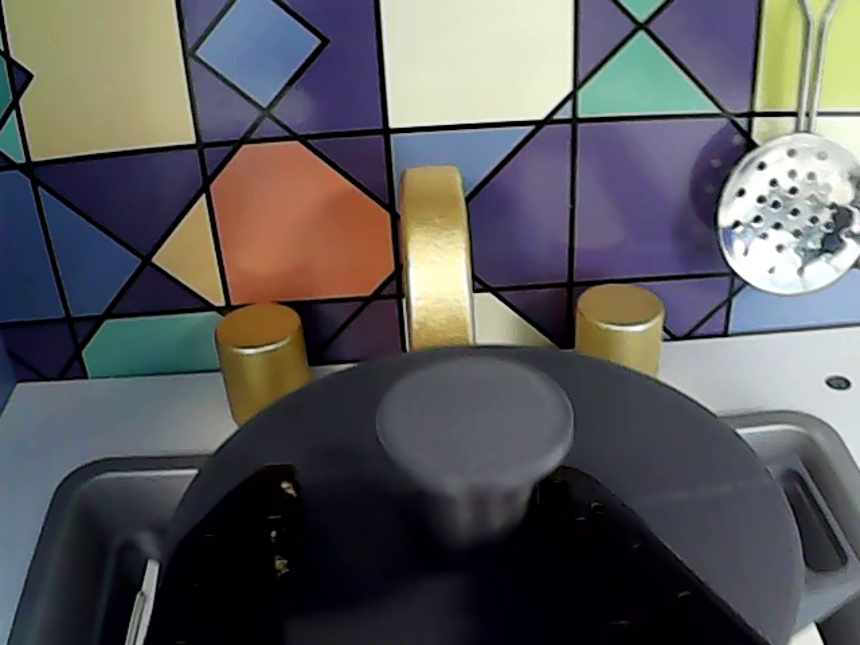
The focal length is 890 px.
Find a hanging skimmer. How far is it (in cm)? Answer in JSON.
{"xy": [789, 214], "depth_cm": 27.3}
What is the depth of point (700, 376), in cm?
30.0
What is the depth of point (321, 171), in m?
0.269
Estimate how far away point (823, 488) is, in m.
0.250
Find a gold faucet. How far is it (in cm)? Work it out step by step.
Location: (436, 254)
Opposite edges: (402, 259), (469, 255)
Apparent size = sqrt((469 - 402)**2 + (259 - 255)**2) = 67 px
Real size ~ 1.6 cm
Distance = focal length * real size / apparent size = 890 * 1.6 / 67 = 21.3 cm
